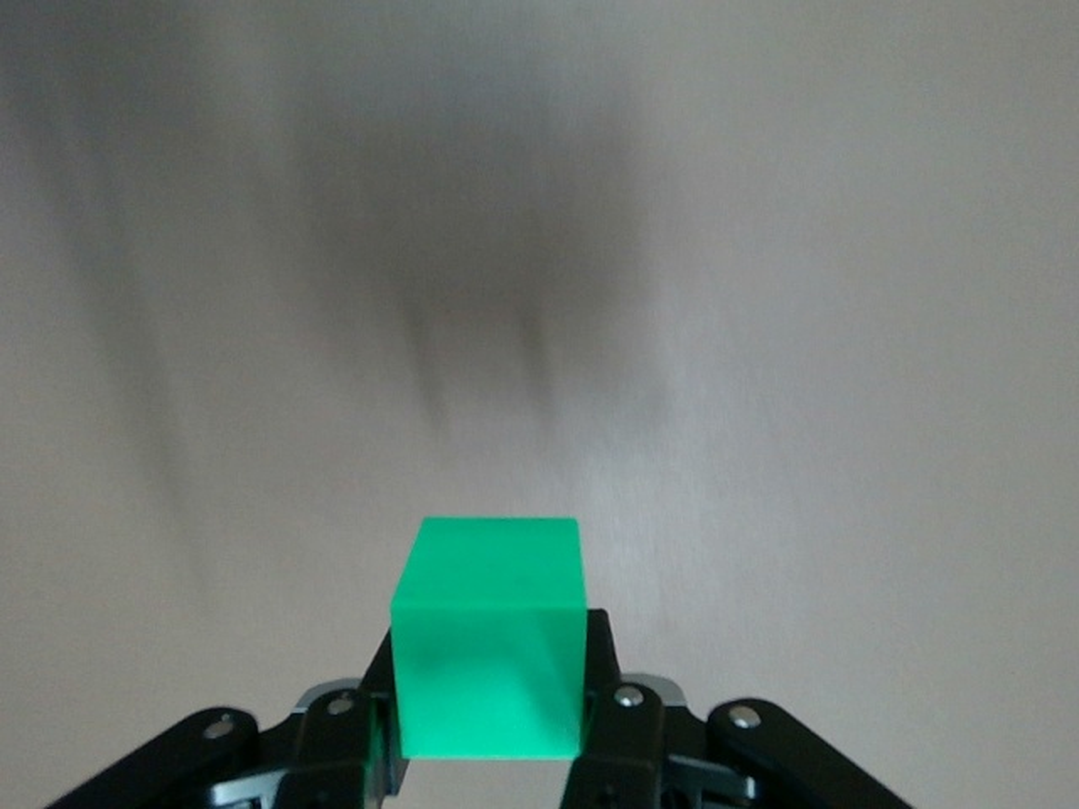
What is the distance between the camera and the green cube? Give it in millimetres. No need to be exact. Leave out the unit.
112
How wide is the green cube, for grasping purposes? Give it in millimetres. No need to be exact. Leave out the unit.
34
